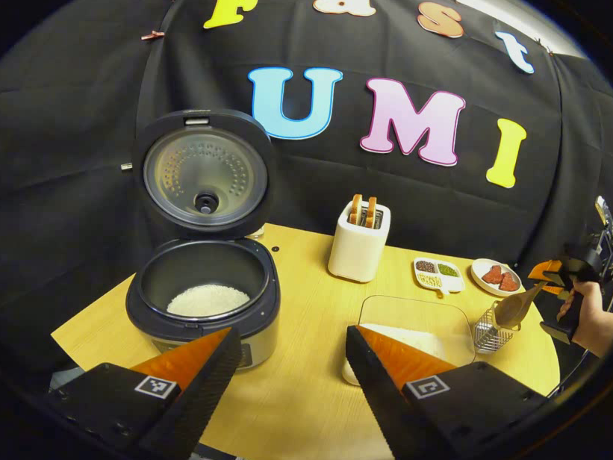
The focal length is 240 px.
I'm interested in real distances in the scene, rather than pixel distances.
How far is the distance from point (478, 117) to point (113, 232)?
1469 mm

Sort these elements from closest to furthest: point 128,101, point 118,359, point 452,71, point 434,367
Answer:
point 434,367, point 118,359, point 452,71, point 128,101

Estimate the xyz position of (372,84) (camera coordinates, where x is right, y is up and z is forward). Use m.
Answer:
(0.226, 0.545, 0.631)

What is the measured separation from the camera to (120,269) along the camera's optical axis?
0.78m

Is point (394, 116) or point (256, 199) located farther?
point (394, 116)

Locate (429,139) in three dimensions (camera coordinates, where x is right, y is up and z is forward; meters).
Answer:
(0.417, 0.339, 0.670)

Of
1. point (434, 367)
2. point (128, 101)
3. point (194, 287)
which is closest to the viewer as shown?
point (434, 367)

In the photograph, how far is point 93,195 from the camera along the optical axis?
2.007 feet

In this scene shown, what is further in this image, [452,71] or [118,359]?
[452,71]

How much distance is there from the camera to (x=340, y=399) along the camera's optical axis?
279 mm

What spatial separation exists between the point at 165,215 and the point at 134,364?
0.32m

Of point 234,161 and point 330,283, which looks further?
point 330,283

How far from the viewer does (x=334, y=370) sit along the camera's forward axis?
33.8 centimetres

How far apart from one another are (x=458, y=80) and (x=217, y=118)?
82.1 cm

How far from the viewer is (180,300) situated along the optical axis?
15.24 inches

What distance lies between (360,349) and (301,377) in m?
0.29

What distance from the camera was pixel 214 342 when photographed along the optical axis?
117 mm

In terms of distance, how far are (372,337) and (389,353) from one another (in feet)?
0.07

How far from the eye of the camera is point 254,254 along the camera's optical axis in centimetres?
39.9

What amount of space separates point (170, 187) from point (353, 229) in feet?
1.28

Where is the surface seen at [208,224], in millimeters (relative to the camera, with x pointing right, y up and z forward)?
(-179, 11, 411)

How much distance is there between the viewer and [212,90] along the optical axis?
2.368ft

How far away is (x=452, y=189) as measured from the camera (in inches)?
28.35
